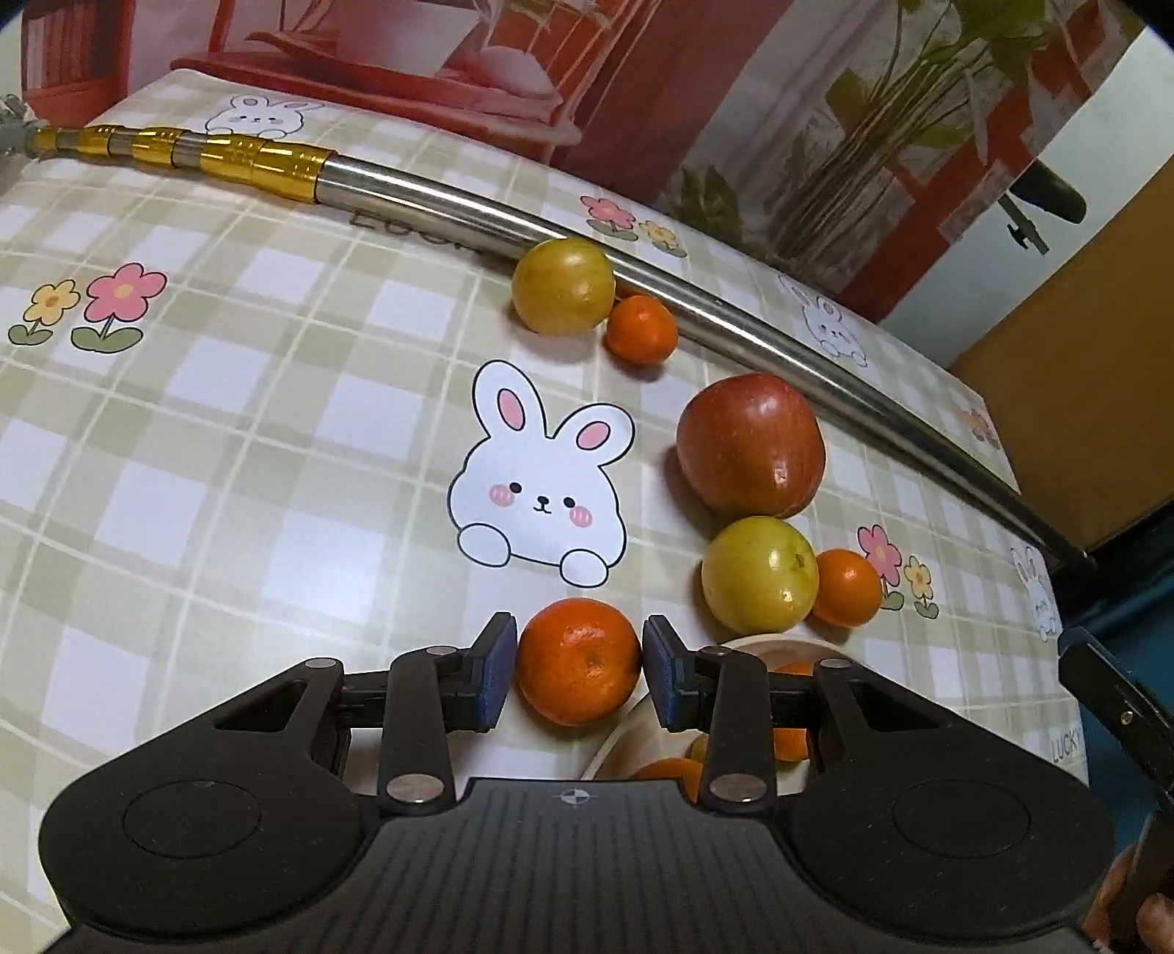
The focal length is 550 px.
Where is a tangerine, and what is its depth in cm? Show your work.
Position in the image: (577, 661)
Edge pixels: (577, 597), (577, 727)
Size in the image = 727 - 597 = 130 px
Physical size: about 3.9 cm
Depth = focal length * physical size / size in the image = 550 * 3.9 / 130 = 16.5 cm
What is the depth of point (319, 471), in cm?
17.7
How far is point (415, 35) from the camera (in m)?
0.372
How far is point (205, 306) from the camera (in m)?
0.184
